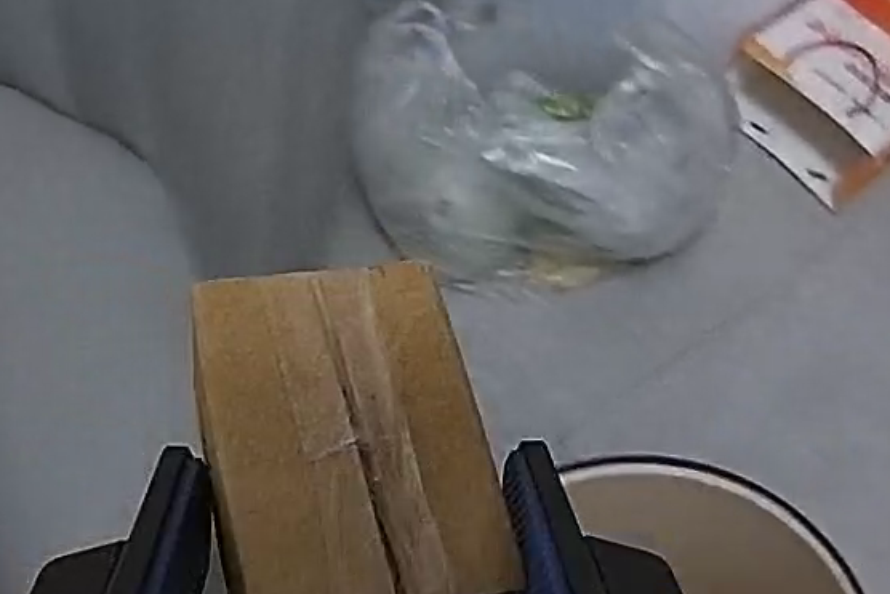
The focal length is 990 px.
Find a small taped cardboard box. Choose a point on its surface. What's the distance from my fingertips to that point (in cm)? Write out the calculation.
Where the fingertips would meet: at (346, 480), depth ≈ 13.1 cm
Small taped cardboard box: at (362, 525), depth ≈ 10.4 cm
Forward = object depth − fingertip depth = 10.4 − 13.1 = -2.7 cm
Right of the fingertips ≈ 0.2 cm
Down from the fingertips ≈ -0.2 cm
Straight-line distance = √(forward² + right² + down²) = √((-2.7)² + 0.2² + (-0.2)²) = 2.7 cm
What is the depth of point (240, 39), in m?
0.340
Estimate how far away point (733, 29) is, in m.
1.042
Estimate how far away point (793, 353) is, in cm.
93.1
